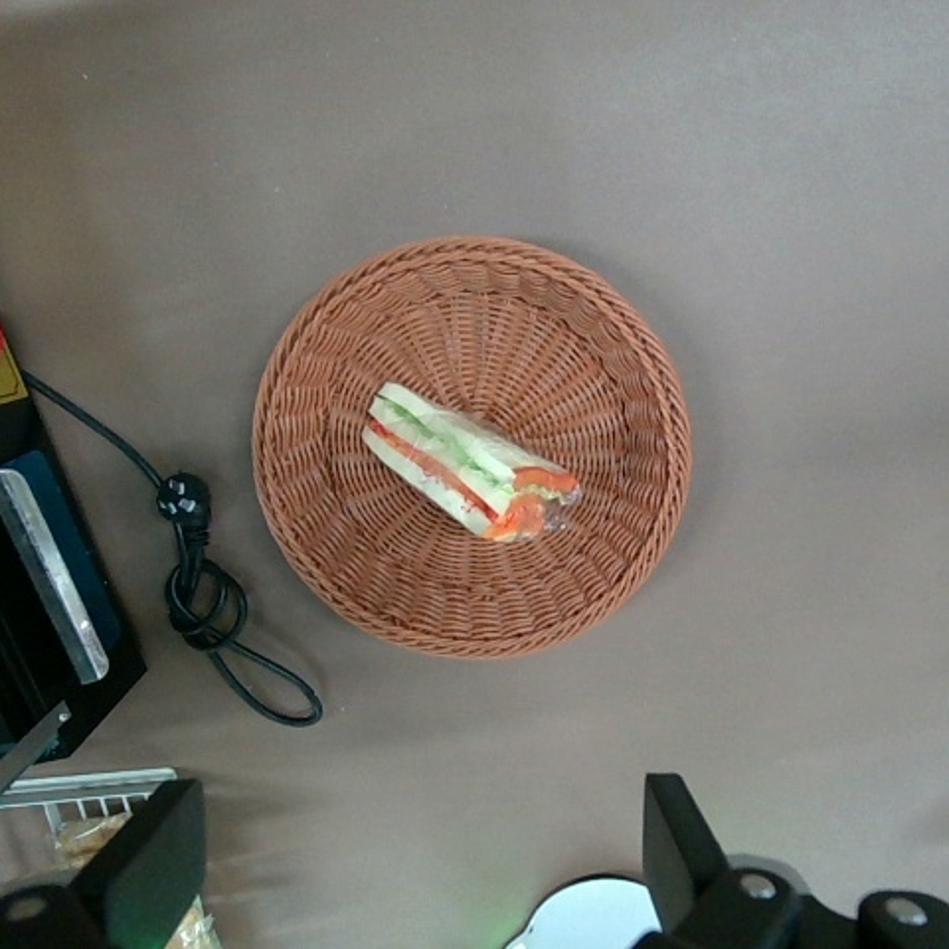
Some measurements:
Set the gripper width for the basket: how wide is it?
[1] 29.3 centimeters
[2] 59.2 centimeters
1
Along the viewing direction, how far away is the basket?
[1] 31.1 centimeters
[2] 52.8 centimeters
2
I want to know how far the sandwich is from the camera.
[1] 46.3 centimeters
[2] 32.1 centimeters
1
